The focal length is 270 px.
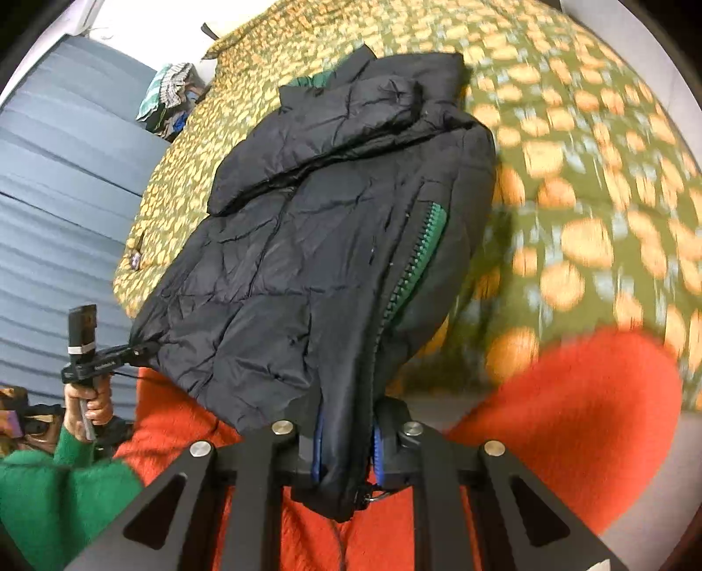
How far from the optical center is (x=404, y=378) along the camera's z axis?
232 millimetres

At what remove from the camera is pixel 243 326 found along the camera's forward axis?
0.844 feet

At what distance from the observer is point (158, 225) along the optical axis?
2.478 feet

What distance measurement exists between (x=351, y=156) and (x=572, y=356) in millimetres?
271

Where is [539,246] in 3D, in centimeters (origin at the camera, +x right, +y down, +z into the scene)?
(16.7, -4.9, 18.5)

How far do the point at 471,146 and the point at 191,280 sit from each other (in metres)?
0.398

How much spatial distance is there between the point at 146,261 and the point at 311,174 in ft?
2.587

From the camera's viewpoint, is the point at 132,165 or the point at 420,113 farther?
the point at 132,165

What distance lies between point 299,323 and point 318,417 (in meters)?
0.137

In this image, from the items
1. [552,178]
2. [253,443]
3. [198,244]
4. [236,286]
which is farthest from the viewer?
[198,244]

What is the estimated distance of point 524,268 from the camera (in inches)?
7.48

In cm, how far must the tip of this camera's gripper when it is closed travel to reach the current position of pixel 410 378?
11.8

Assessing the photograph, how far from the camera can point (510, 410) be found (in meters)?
0.141

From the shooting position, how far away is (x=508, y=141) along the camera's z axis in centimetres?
21.5

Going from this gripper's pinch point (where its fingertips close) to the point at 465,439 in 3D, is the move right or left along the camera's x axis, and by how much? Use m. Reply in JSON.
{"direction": "right", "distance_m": 0.077}

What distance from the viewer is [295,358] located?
0.641 feet

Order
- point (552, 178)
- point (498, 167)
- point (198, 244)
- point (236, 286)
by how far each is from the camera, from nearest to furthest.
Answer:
point (552, 178) → point (498, 167) → point (236, 286) → point (198, 244)

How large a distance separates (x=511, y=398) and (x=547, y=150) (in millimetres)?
244

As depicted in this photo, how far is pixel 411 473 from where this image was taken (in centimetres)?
6.2

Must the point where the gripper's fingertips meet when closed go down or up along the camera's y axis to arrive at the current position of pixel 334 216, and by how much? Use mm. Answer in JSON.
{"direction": "up", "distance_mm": 118}

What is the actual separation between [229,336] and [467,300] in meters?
0.235

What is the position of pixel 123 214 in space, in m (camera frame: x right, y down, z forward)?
(-1.638, -0.657, 1.422)

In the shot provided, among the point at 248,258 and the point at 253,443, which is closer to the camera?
the point at 253,443

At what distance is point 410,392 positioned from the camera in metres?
0.225

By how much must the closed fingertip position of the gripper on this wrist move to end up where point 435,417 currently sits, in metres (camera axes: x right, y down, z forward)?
(0.076, 0.061, 0.078)

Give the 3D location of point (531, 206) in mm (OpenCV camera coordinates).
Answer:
(173, -90, 196)

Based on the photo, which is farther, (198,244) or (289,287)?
(198,244)
